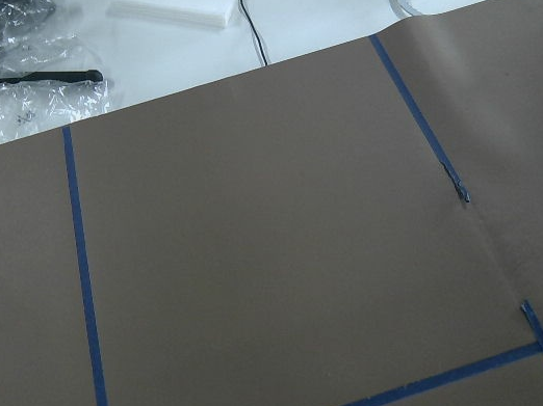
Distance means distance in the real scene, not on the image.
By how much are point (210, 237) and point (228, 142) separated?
115mm

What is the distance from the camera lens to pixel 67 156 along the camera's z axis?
55.5cm

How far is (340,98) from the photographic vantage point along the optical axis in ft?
1.830

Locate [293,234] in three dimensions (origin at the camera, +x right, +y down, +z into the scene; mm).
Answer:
(22, 31, 488)

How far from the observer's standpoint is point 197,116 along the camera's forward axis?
1.851 feet

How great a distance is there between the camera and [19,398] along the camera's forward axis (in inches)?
17.25

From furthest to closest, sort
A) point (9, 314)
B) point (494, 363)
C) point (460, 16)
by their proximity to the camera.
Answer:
point (460, 16), point (9, 314), point (494, 363)

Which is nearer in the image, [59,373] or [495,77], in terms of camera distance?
[59,373]

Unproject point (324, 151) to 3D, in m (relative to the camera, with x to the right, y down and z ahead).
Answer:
(0.057, -0.057, 0.528)

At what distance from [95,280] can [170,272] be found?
77mm

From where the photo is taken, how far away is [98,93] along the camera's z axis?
691 millimetres

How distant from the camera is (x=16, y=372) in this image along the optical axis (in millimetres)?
449

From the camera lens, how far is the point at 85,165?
54.7cm

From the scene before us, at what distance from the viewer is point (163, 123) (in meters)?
0.565

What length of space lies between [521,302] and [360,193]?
6.89 inches

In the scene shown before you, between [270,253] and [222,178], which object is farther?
[222,178]

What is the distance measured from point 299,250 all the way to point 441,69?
0.278 m

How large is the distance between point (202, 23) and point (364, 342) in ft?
1.841

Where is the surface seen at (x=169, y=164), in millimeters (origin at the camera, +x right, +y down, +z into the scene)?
(-115, -43, 538)

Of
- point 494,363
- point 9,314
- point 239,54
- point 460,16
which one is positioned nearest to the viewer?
point 494,363

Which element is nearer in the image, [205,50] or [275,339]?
[275,339]

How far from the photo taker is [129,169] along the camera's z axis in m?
0.539

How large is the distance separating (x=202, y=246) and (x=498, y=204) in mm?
297
